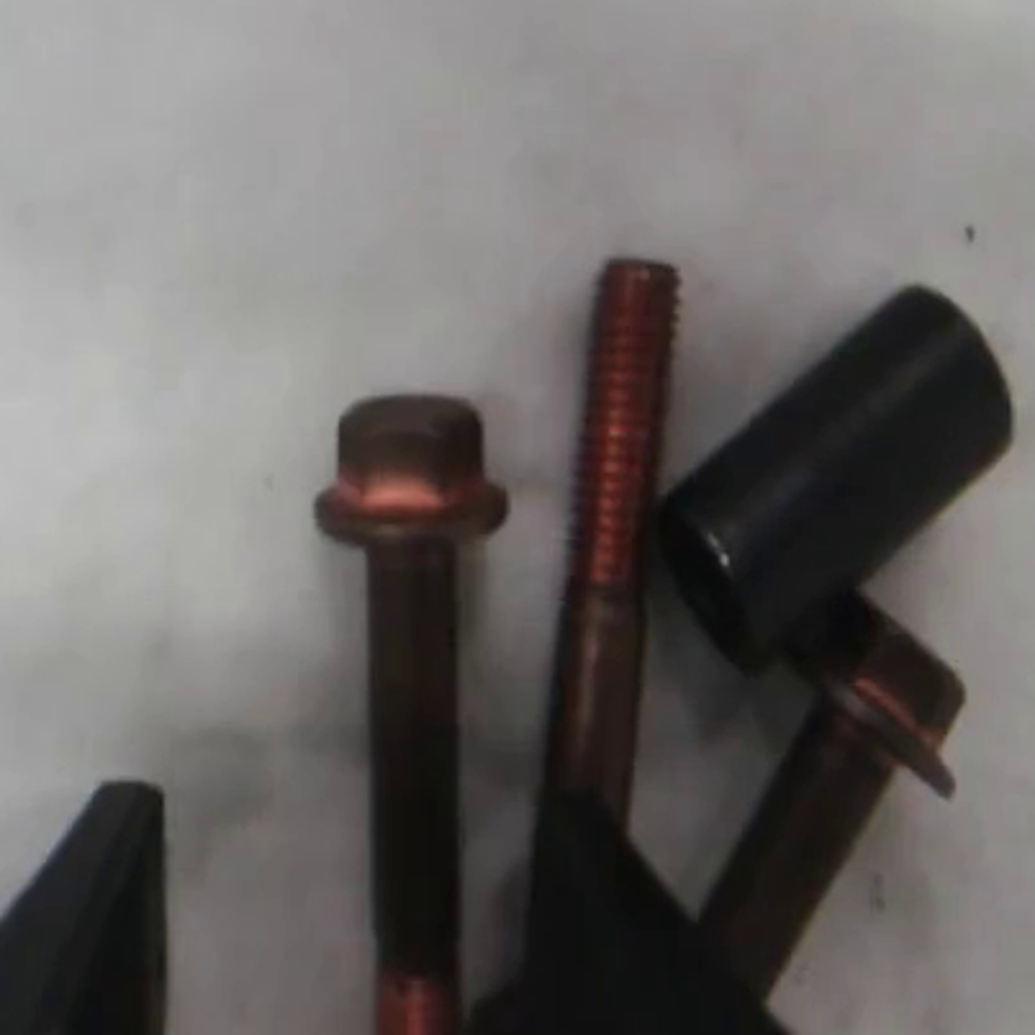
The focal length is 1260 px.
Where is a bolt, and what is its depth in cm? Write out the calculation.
Location: (889, 699)
Opposite edges: (709, 898), (930, 655)
Size in pixels = sqrt((930 - 709)^2 + (898 - 655)^2) = 328 px
Physical size ≈ 3.1 cm
Depth = focal length * physical size / size in pixels = 1260 * 3.1 / 328 = 11.9 cm
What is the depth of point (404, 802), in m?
0.117
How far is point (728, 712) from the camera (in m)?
0.129
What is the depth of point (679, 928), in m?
0.095
